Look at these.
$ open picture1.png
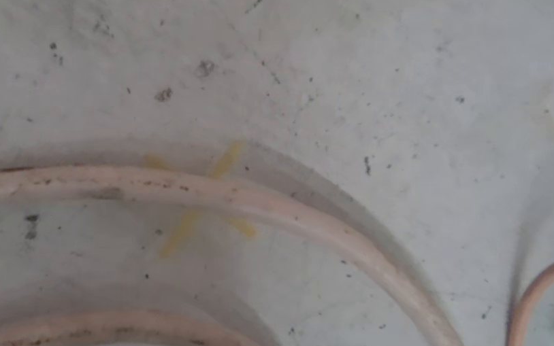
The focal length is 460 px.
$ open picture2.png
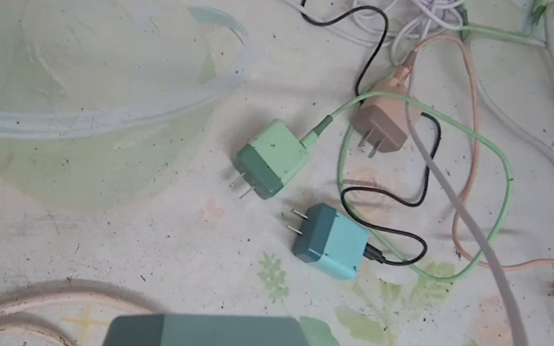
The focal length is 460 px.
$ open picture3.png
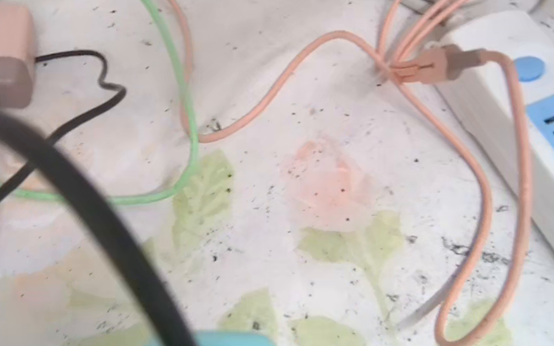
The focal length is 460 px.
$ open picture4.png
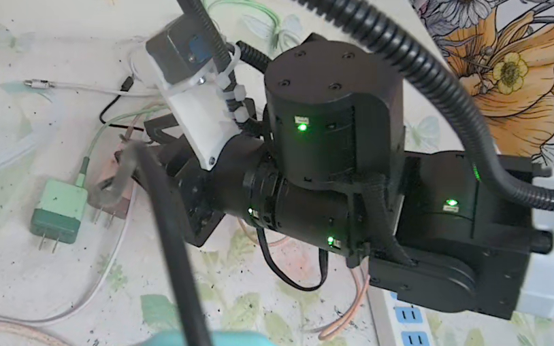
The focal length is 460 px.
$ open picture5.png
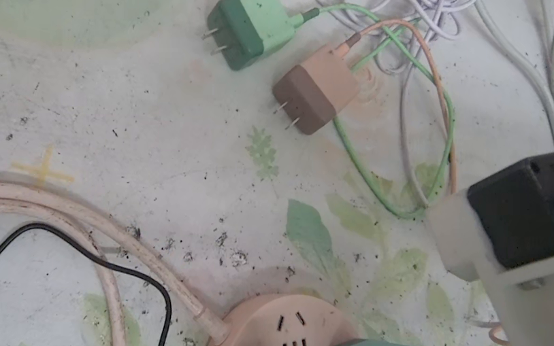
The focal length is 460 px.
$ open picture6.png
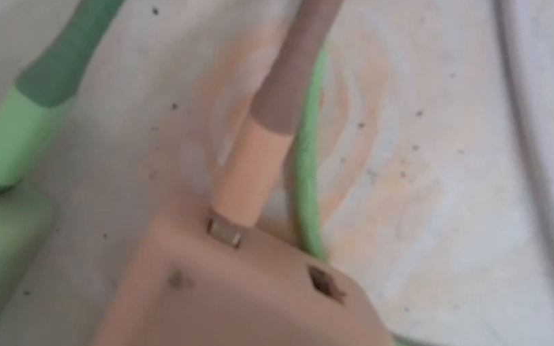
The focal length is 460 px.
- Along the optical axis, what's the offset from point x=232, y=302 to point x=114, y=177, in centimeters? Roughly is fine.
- 2 centimetres
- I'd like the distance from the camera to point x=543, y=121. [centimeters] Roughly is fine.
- 10 centimetres
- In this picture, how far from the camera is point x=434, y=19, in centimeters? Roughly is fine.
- 9 centimetres
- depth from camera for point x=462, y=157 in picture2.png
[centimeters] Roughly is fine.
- 45 centimetres
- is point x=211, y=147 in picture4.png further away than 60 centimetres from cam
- No
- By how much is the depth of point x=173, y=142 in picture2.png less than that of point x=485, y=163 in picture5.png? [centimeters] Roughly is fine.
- 7 centimetres
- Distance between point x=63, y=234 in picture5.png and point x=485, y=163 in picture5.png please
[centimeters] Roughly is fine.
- 35 centimetres
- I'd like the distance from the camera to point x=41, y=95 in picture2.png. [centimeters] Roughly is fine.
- 32 centimetres
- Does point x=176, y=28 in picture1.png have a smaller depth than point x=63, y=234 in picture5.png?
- Yes
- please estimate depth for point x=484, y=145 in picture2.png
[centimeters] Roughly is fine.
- 47 centimetres
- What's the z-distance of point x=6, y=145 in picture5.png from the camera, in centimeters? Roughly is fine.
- 23 centimetres
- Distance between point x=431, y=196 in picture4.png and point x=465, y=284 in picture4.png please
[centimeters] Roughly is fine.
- 5 centimetres
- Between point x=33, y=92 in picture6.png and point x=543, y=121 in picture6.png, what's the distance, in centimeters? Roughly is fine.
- 9 centimetres
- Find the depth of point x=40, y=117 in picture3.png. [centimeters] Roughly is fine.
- 23 centimetres
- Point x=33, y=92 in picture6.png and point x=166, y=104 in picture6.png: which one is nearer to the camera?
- Point x=33, y=92 in picture6.png
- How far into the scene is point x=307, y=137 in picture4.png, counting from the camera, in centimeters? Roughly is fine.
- 24 centimetres
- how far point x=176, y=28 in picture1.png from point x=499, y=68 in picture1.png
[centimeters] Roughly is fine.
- 9 centimetres
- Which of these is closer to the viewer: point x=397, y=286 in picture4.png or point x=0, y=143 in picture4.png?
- Point x=397, y=286 in picture4.png
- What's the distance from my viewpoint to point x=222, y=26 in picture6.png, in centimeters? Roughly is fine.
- 8 centimetres
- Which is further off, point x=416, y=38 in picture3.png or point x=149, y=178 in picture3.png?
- Point x=416, y=38 in picture3.png
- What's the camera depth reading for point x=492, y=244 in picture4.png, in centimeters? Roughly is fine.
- 25 centimetres
